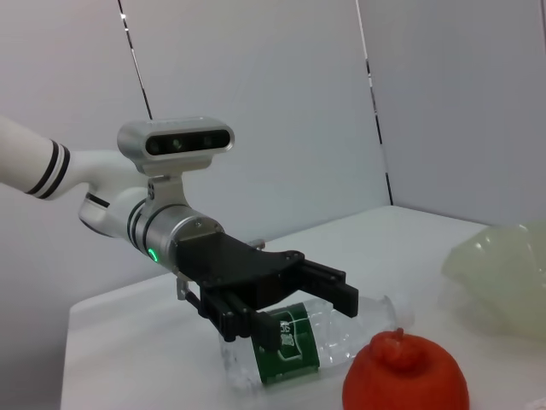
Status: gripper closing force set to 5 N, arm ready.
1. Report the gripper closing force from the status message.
5 N
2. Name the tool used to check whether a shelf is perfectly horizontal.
A spirit level
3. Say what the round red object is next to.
It is next to a clear bottle lying on its side on the white surface.
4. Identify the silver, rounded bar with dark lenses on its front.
It is a camera mounted on the robot arm.
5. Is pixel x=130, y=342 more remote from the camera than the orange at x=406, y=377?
yes
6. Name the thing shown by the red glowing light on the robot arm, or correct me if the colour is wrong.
The glowing light is green, not red.
